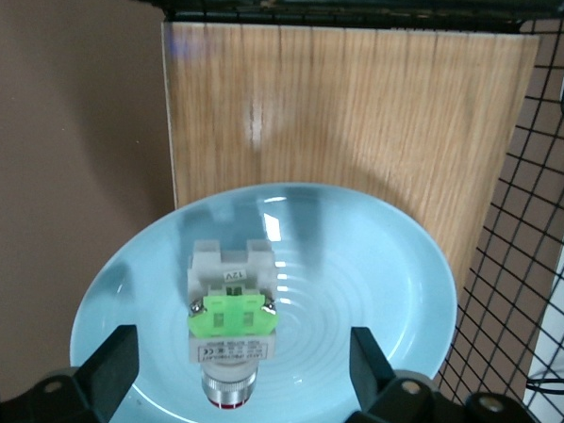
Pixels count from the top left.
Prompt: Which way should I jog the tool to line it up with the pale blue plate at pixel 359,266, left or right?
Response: Right for the pale blue plate at pixel 359,266.

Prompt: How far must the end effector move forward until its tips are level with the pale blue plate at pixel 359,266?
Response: It's 0.7 inches.

